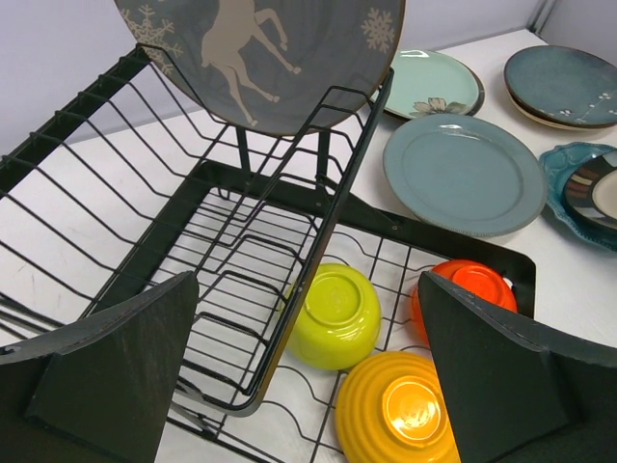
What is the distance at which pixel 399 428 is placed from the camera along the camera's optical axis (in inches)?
12.15

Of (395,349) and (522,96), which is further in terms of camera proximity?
(522,96)

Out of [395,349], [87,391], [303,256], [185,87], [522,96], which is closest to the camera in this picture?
[87,391]

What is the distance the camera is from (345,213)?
465 millimetres

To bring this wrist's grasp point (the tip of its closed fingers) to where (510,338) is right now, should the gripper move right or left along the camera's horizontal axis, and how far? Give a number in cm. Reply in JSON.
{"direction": "right", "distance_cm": 4.6}

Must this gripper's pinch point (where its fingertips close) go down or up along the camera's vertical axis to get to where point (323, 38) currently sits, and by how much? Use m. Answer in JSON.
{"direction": "up", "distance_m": 0.147}

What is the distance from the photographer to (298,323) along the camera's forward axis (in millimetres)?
365

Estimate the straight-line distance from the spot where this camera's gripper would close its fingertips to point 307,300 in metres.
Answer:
0.223

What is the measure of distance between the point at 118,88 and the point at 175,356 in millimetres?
251

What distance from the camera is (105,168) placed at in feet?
1.853

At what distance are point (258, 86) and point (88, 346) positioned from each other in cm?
26.2

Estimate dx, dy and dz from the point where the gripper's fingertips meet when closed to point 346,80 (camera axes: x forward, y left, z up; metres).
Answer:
(0.109, -0.026, 0.125)

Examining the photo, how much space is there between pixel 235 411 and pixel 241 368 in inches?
9.73

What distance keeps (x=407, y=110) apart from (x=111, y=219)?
1.565 ft

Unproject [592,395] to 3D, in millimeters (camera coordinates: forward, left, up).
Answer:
(58, -44, -25)

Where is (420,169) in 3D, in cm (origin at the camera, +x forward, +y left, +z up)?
(52.8, -15.4, 9.5)

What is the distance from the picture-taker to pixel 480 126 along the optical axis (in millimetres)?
566

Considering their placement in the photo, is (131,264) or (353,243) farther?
(353,243)

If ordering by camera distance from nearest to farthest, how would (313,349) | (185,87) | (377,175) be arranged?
(185,87)
(313,349)
(377,175)

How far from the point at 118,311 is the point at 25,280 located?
1.544ft

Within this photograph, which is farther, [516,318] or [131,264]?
[131,264]

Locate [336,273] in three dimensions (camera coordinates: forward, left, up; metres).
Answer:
(0.386, -0.026, -0.037)

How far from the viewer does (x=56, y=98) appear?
56.2 centimetres

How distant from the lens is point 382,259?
0.459 meters

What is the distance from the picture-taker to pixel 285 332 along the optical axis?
17.5 cm

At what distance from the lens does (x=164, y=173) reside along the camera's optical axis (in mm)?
560
